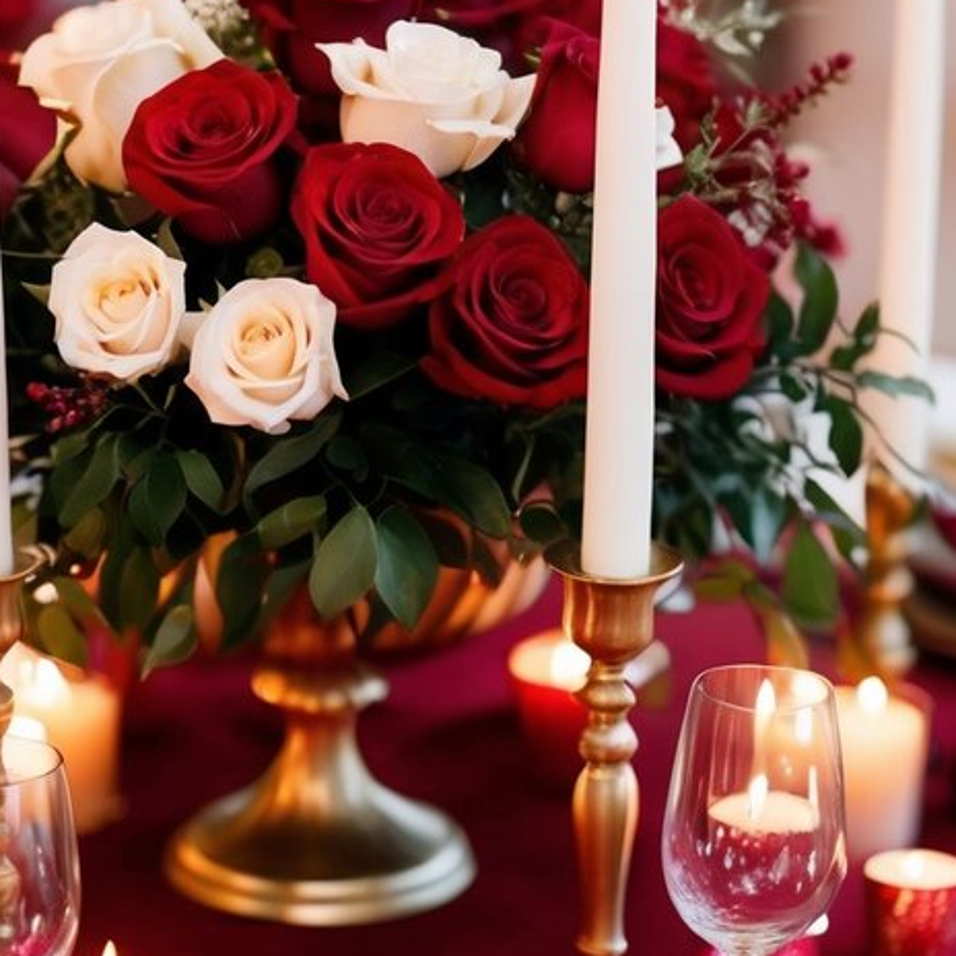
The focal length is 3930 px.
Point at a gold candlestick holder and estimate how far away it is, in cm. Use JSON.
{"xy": [600, 831], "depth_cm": 144.2}
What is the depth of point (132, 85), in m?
1.517
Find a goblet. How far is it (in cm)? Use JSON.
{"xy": [750, 872], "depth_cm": 137.6}
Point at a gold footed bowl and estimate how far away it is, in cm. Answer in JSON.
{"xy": [326, 773], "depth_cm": 162.2}
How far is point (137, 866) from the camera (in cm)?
165.3
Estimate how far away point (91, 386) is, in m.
1.489
